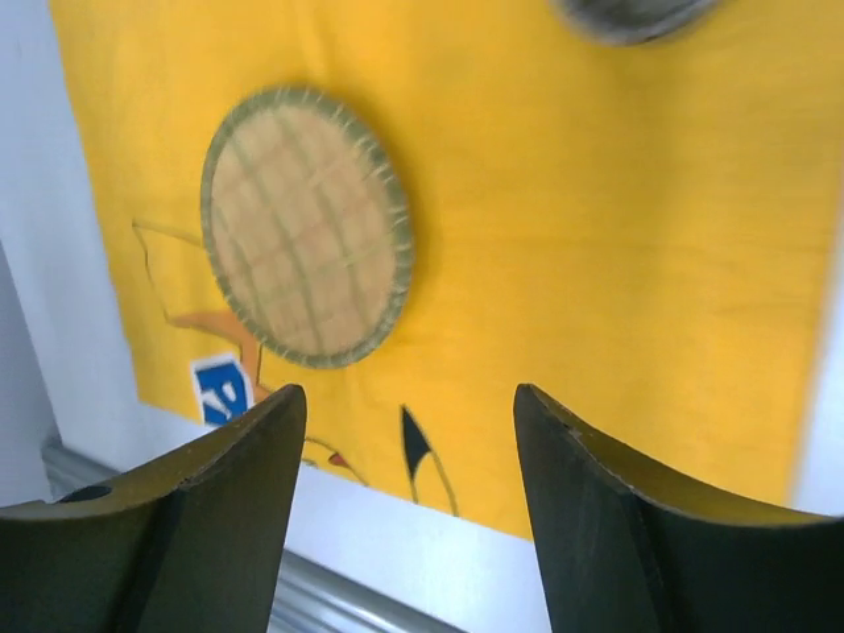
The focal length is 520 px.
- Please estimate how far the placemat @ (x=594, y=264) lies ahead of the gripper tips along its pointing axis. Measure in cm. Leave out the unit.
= 10.5
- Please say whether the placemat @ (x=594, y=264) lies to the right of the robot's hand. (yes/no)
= yes
